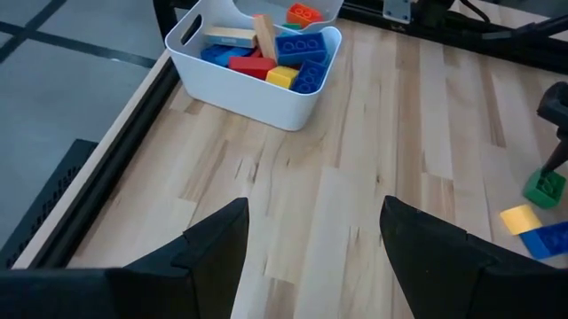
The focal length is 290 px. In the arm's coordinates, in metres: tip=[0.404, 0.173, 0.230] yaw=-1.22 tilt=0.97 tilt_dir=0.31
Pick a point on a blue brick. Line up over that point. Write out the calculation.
Blue brick: pixel (300, 48)
Where the gripper would land: (285, 308)
Gap right in the image ~ 0.016 m
Gap up in the image ~ 0.299 m
Image right, in the arm's axes = (cos(yaw), sin(yaw)) = (cos(-1.22), sin(-1.22)) = (0.344, -0.939)
Image up, in the arm's axes = (-sin(yaw), cos(yaw)) = (0.939, 0.344)
Move = gap right * image right + gap up * image up = 0.016 * (0.344, -0.939) + 0.299 * (0.939, 0.344) = (0.286, 0.088) m
Target = tip + move = (0.404, 0.173) + (0.286, 0.088) = (0.690, 0.261) m
Distance to move = sqrt(0.286**2 + 0.088**2) = 0.299 m
Lined up already (within 0.02 m)? 0.299 >= 0.02, so no
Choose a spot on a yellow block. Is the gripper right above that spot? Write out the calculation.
Yellow block: pixel (521, 221)
Where the gripper would land: (285, 308)
Gap right in the image ~ 0.286 m
Gap up in the image ~ 0.095 m
Image right, in the arm's axes = (cos(yaw), sin(yaw)) = (cos(-1.22), sin(-1.22)) = (0.344, -0.939)
Image up, in the arm's axes = (-sin(yaw), cos(yaw)) = (0.939, 0.344)
Move = gap right * image right + gap up * image up = 0.286 * (0.344, -0.939) + 0.095 * (0.939, 0.344) = (0.188, -0.236) m
Target = tip + move = (0.404, 0.173) + (0.188, -0.236) = (0.592, -0.063) m
Distance to move = sqrt(0.188**2 + (-0.236)**2) = 0.302 m
Lined up (within 0.02 m)? 0.302 >= 0.02, so no
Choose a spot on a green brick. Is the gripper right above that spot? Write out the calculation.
Green brick: pixel (543, 190)
Where the gripper would land: (285, 308)
Gap right in the image ~ 0.332 m
Gap up in the image ~ 0.135 m
Image right, in the arm's axes = (cos(yaw), sin(yaw)) = (cos(-1.22), sin(-1.22)) = (0.344, -0.939)
Image up, in the arm's axes = (-sin(yaw), cos(yaw)) = (0.939, 0.344)
Move = gap right * image right + gap up * image up = 0.332 * (0.344, -0.939) + 0.135 * (0.939, 0.344) = (0.241, -0.265) m
Target = tip + move = (0.404, 0.173) + (0.241, -0.265) = (0.645, -0.092) m
Distance to move = sqrt(0.241**2 + (-0.265)**2) = 0.358 m
Lined up (within 0.02 m)? 0.358 >= 0.02, so no
